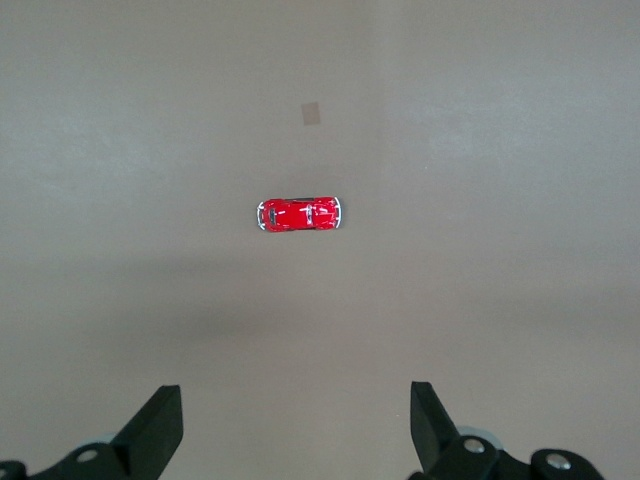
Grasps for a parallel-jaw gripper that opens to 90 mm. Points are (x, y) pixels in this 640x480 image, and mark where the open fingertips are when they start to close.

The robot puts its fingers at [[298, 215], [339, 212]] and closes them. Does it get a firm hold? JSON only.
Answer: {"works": false, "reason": "finger_hits_object"}

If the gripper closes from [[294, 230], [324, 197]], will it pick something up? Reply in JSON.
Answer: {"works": false, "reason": "too_narrow"}

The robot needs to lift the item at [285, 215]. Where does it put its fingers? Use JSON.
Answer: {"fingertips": [[299, 191], [302, 237]]}

